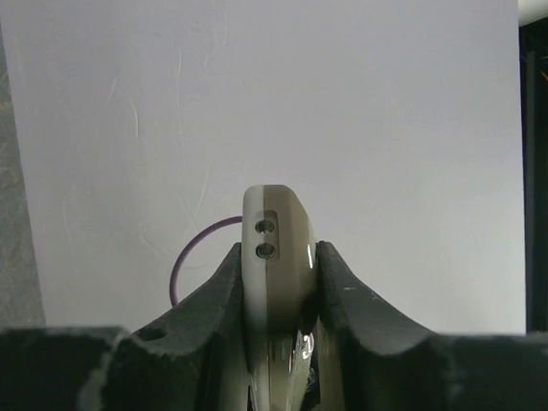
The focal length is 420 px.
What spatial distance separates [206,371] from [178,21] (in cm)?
70.9

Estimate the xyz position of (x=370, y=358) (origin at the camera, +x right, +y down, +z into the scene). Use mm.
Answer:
(12, 19, 52)

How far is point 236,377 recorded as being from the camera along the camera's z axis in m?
0.09

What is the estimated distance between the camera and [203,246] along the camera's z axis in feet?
2.39

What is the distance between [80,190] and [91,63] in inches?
7.83

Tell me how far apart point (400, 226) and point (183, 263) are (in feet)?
1.35

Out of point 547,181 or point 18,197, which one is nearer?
point 18,197

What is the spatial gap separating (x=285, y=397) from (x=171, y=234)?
24.39 inches

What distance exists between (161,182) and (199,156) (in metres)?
0.08

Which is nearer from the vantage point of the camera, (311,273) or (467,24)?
(311,273)

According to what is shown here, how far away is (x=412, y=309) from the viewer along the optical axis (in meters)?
0.82

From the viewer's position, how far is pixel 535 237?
7.538 feet

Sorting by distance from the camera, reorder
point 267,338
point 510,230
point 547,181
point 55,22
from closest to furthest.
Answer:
point 267,338 < point 55,22 < point 510,230 < point 547,181

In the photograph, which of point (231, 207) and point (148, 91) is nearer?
point (148, 91)

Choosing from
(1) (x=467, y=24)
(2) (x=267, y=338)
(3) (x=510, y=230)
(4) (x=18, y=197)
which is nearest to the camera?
(2) (x=267, y=338)

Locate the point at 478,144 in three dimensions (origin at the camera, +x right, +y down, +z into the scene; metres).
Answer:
(0.402, -0.121, 0.794)

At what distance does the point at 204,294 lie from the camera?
9.7 cm

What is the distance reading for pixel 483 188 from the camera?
0.81 metres

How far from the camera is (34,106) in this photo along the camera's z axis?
2.076 feet

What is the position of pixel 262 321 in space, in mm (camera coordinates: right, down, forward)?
(-3, 30, 106)

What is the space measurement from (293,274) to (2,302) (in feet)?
1.75

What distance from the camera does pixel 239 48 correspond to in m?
0.70

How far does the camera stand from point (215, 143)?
0.71 metres
